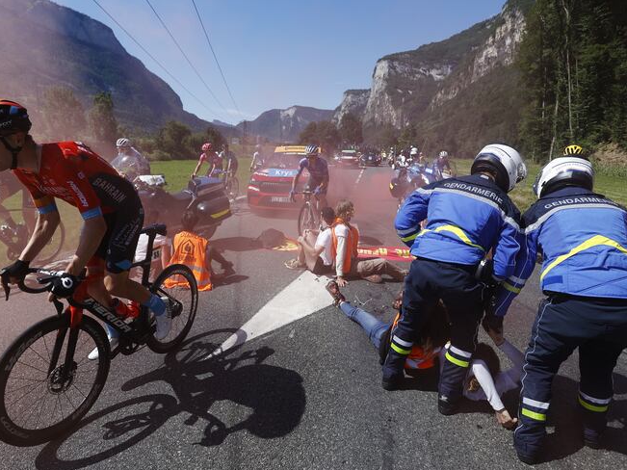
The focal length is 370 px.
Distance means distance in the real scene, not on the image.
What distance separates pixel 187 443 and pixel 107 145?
54682 millimetres

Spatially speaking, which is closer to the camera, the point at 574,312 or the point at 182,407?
the point at 574,312

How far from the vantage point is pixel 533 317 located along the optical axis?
15.2 ft

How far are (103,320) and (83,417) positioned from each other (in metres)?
0.71

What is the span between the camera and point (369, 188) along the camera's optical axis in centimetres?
1926

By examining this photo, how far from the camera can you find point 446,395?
279cm

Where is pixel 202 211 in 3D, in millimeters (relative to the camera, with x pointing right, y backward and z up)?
(-2220, -7158, 471)

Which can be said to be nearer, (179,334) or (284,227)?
(179,334)

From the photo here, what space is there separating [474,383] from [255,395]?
5.74 feet

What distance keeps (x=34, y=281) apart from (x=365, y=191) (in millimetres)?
14895

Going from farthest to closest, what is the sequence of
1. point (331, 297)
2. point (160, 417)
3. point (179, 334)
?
1. point (331, 297)
2. point (179, 334)
3. point (160, 417)

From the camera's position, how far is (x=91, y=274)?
2704 millimetres

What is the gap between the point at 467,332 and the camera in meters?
2.73

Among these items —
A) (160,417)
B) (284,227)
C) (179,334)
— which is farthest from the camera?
(284,227)

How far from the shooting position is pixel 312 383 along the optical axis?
3083mm

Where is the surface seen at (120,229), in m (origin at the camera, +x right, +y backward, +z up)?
(-1.53, -2.80, 0.04)

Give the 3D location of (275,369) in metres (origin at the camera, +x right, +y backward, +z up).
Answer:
(-0.35, -3.27, -1.21)

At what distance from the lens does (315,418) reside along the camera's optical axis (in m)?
2.69

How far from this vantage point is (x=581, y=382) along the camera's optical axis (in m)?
2.59

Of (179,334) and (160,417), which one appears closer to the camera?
(160,417)

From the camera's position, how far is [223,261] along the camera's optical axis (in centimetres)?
558

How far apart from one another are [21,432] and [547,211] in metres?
3.79

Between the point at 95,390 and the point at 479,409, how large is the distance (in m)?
2.96
